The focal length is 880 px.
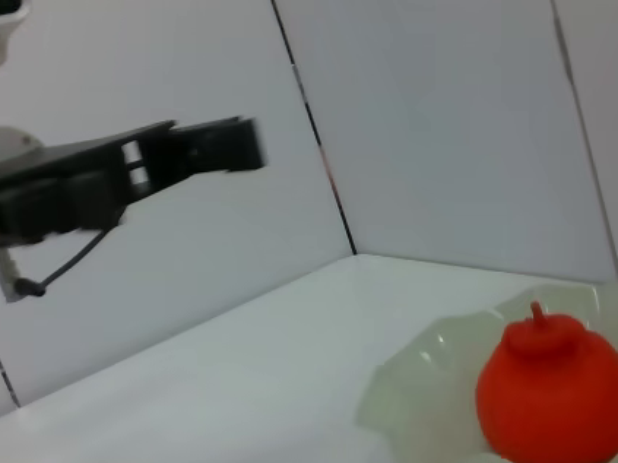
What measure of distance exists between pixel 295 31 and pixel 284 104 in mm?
80

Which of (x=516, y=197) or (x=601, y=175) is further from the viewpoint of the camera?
(x=516, y=197)

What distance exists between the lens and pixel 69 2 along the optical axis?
0.87 meters

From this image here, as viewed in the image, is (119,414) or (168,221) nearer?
(119,414)

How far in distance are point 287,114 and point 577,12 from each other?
1.374 ft

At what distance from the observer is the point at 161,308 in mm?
937

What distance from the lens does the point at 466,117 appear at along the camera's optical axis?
2.493ft

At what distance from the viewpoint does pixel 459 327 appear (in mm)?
564

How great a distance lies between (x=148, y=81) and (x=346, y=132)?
0.21 m

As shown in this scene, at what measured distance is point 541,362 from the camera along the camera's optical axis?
0.47 m

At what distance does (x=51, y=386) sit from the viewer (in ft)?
2.94

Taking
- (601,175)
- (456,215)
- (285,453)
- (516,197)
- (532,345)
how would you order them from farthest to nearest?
(456,215)
(516,197)
(601,175)
(285,453)
(532,345)

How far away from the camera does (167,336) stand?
3.091 ft

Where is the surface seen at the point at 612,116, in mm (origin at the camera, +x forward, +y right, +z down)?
(624, 214, -81)

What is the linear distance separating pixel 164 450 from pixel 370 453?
18.0cm

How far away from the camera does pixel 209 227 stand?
95.1cm

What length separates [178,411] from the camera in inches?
28.41

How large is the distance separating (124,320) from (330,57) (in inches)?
13.55

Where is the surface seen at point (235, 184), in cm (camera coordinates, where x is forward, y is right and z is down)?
(95.8, -7.9, -5.1)

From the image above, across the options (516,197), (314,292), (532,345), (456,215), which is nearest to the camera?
(532,345)

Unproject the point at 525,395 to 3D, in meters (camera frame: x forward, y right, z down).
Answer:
(0.467, 0.115, 0.087)

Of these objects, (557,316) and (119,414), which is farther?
(119,414)

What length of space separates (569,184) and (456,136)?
129 mm
